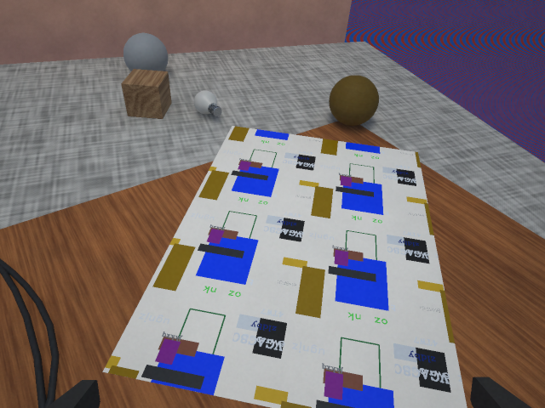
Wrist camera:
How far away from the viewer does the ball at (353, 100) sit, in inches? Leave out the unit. 16.9
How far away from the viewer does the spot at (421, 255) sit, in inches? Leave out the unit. 12.4
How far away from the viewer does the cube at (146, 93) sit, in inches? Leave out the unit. 17.1
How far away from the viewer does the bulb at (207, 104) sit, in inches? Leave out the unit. 17.7
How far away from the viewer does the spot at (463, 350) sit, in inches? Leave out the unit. 10.0
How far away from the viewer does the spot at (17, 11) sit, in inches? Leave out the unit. 23.1
